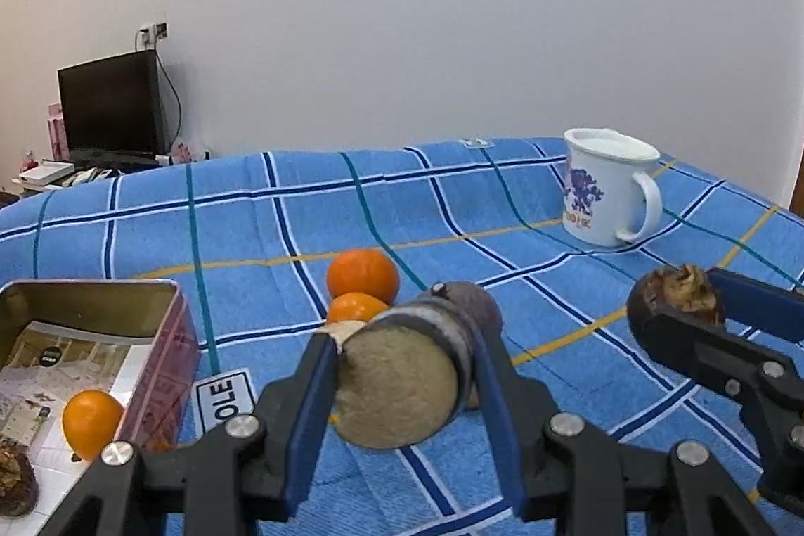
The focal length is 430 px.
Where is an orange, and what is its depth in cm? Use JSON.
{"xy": [356, 269], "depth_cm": 26.6}
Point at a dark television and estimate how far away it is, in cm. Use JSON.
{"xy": [110, 98], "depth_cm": 147.5}
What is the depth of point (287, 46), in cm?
135.6
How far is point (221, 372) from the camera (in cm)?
22.1
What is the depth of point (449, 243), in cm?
37.7
